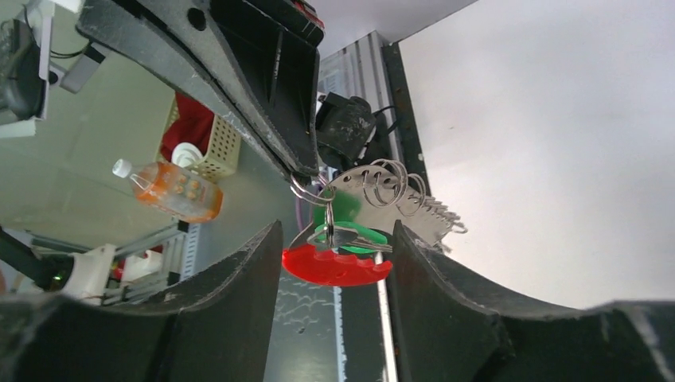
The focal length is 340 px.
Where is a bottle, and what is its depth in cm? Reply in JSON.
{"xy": [167, 187], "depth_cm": 61.7}
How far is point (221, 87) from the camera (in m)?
0.151
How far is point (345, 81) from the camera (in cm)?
67.5
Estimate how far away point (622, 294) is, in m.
0.326
